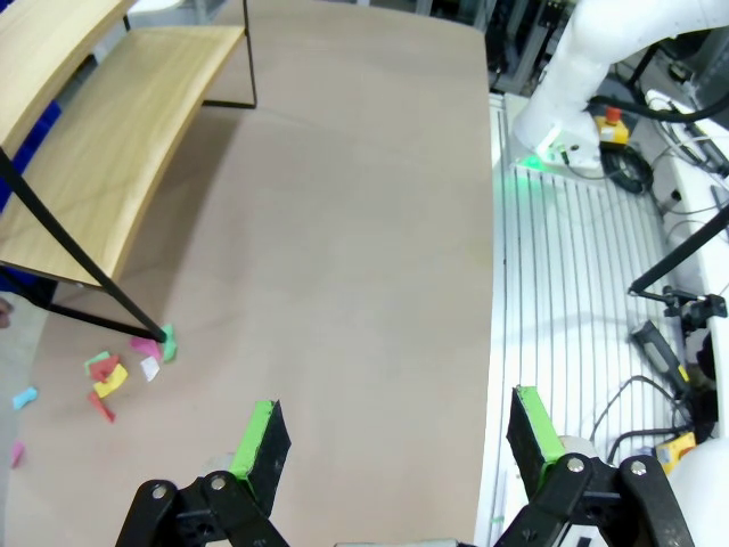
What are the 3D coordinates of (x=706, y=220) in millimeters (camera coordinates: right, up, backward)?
(771, 137, -711)

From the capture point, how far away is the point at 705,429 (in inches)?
22.95

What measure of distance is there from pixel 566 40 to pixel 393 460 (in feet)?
2.557

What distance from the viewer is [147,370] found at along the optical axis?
441 millimetres

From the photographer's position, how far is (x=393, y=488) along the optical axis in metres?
0.420

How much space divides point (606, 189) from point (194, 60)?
884 mm

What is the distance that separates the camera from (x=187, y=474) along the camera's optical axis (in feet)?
1.305

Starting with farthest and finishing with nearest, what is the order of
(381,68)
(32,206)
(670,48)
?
(670,48) > (381,68) > (32,206)

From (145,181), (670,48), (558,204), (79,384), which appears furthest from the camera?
(670,48)

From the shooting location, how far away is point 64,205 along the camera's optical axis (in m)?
0.343

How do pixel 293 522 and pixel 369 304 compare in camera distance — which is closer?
pixel 293 522

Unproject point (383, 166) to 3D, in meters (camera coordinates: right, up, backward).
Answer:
(0.022, 0.170, -0.602)

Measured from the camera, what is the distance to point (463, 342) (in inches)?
19.72

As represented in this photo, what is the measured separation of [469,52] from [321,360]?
0.704m

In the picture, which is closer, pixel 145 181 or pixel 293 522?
pixel 145 181

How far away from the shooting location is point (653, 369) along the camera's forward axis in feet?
2.168

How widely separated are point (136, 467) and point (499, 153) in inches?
34.47

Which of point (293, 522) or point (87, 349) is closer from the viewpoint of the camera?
point (293, 522)

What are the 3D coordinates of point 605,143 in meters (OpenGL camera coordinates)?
(0.590, 0.343, -0.876)

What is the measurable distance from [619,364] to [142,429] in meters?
0.770

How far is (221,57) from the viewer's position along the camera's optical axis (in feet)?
1.469

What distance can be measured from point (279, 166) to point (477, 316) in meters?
0.350

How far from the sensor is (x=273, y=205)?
0.553 metres
